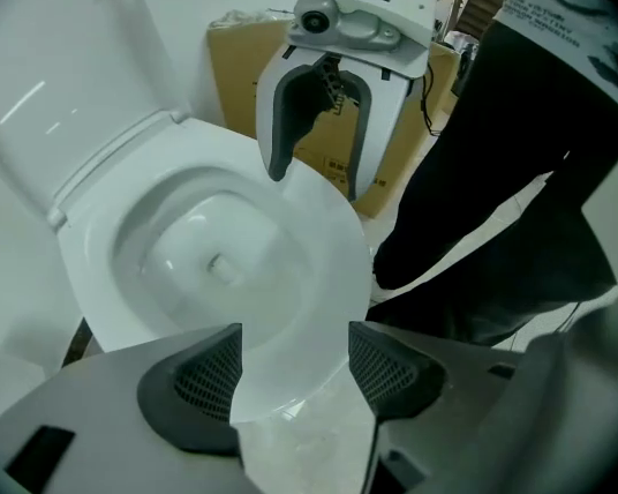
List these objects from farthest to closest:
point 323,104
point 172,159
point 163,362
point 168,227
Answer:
point 168,227 → point 172,159 → point 323,104 → point 163,362

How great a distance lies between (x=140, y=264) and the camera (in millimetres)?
263

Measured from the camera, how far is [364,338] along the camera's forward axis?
75 mm

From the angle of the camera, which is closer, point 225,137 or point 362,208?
point 225,137

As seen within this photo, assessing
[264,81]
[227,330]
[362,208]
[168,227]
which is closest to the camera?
[227,330]

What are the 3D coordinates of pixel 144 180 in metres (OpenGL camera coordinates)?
(-0.308, 0.123, -0.234)

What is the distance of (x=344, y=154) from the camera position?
606mm

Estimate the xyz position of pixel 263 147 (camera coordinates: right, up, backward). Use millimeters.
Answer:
(-37, 82, -127)

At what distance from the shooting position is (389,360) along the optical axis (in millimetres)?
58

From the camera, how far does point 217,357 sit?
0.06 metres

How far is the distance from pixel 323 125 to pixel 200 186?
45.9 centimetres

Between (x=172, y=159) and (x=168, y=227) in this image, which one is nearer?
(x=172, y=159)

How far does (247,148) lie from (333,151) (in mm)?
427

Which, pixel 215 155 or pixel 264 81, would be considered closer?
pixel 264 81

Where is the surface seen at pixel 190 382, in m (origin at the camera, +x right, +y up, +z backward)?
(-0.042, -0.051, -0.047)

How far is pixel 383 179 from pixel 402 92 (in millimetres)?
595

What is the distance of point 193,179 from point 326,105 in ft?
1.00

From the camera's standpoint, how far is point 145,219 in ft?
0.87

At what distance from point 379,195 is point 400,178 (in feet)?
0.38

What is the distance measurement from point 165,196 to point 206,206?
0.318ft

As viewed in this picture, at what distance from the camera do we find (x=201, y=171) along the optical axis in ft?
0.96

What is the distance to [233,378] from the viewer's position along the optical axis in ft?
0.25

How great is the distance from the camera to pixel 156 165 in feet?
0.81
